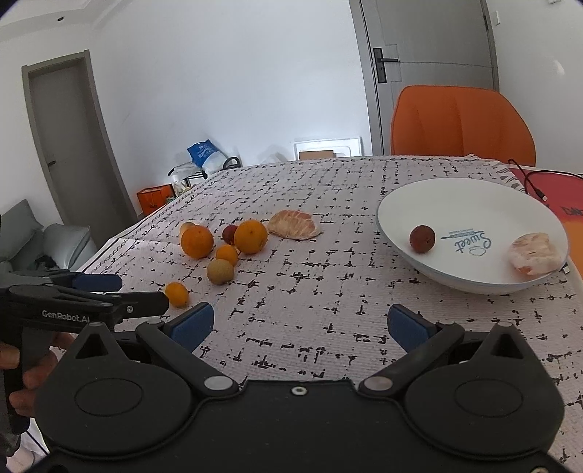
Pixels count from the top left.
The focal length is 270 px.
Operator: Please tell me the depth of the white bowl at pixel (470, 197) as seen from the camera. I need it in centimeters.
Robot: 28.7
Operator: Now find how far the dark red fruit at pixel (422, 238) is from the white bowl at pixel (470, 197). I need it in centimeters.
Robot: 12.1
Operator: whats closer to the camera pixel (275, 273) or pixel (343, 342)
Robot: pixel (343, 342)
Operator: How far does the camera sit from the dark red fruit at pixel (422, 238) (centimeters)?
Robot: 23.7
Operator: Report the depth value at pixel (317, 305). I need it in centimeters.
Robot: 22.2
